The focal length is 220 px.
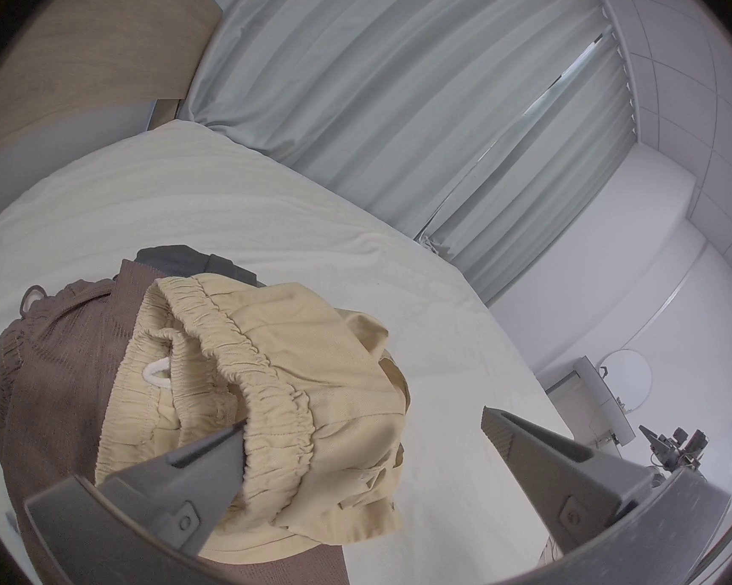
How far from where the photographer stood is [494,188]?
3.969ft

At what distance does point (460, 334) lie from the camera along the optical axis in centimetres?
67.4

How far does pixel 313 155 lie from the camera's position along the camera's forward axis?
36.36 inches

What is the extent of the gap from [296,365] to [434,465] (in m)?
0.289

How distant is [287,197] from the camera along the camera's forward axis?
624 millimetres

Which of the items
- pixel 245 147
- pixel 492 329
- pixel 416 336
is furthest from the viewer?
pixel 492 329

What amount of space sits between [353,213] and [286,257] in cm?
63.2

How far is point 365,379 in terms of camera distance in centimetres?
13.9

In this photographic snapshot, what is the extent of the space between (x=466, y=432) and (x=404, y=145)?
46.63 inches

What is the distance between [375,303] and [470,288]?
1.208 m

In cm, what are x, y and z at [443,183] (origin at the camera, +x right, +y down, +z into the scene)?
(44.4, -64.0, 117.3)

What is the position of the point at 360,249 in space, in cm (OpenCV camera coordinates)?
(-1.6, -13.1, 66.6)

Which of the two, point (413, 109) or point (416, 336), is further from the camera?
point (413, 109)

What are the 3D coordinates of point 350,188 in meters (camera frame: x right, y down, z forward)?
(-0.085, -0.543, 1.087)

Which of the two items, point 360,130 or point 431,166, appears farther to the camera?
point 431,166

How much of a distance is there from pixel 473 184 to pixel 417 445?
4.634 feet

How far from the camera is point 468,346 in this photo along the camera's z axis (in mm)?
641

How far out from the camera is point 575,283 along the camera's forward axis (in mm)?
1590

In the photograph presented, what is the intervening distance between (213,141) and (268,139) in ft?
0.840

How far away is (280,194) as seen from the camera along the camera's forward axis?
0.602 meters

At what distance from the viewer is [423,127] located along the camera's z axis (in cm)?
92.0

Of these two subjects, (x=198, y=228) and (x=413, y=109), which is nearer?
(x=198, y=228)

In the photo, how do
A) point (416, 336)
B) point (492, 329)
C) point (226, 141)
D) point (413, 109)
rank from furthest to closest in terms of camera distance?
point (492, 329) → point (413, 109) → point (226, 141) → point (416, 336)
